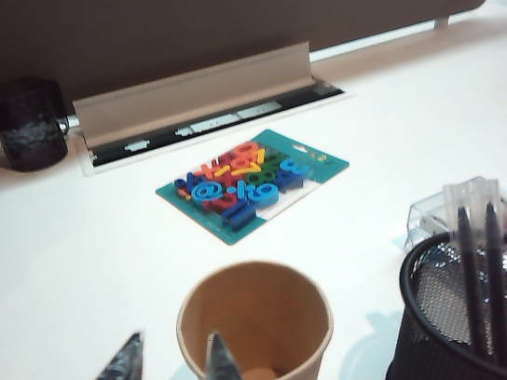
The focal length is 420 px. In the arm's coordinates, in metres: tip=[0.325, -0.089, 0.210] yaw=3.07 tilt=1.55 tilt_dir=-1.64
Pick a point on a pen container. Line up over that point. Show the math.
Pen container: pixel (435, 369)
Spot straight below the gripper: below the image
Gap right in the image: about 0.092 m
Gap up in the image: about 0.065 m
Image right, in the arm's axes = (cos(yaw), sin(yaw)) = (cos(3.07), sin(3.07)) = (-0.997, 0.072)
Image up, in the arm's axes = (-sin(yaw), cos(yaw)) = (-0.072, -0.997)
Move = gap right * image right + gap up * image up = 0.092 * (-0.997, 0.072) + 0.065 * (-0.072, -0.997) = (-0.096, -0.058) m
Target = tip + move = (0.325, -0.089) + (-0.096, -0.058) = (0.229, -0.147) m
Distance to move = sqrt((-0.096)^2 + (-0.058)^2) = 0.112 m
Lined up before moving (within 0.02 m)? 0.112 >= 0.02, so no
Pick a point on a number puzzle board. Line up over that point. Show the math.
Number puzzle board: pixel (234, 192)
Spot straight below the gripper: below the image
Gap right in the image: about -0.002 m
Gap up in the image: about 0.303 m
Image right, in the arm's axes = (cos(yaw), sin(yaw)) = (cos(3.07), sin(3.07)) = (-0.997, 0.072)
Image up, in the arm's axes = (-sin(yaw), cos(yaw)) = (-0.072, -0.997)
Move = gap right * image right + gap up * image up = -0.002 * (-0.997, 0.072) + 0.303 * (-0.072, -0.997) = (-0.020, -0.302) m
Target = tip + move = (0.325, -0.089) + (-0.020, -0.302) = (0.305, -0.391) m
Distance to move = sqrt((-0.020)^2 + (-0.302)^2) = 0.303 m
Lined up before moving (within 0.02 m)? 0.303 >= 0.02, so no
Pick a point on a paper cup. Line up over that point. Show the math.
Paper cup: pixel (269, 313)
Spot straight below the gripper: below the image
Gap right in the image: about 0.019 m
Gap up in the image: about 0.113 m
Image right, in the arm's axes = (cos(yaw), sin(yaw)) = (cos(3.07), sin(3.07)) = (-0.997, 0.072)
Image up, in the arm's axes = (-sin(yaw), cos(yaw)) = (-0.072, -0.997)
Move = gap right * image right + gap up * image up = 0.019 * (-0.997, 0.072) + 0.113 * (-0.072, -0.997) = (-0.027, -0.111) m
Target = tip + move = (0.325, -0.089) + (-0.027, -0.111) = (0.298, -0.200) m
Distance to move = sqrt((-0.027)^2 + (-0.111)^2) = 0.114 m
Lined up before moving (within 0.02 m)? 0.114 >= 0.02, so no
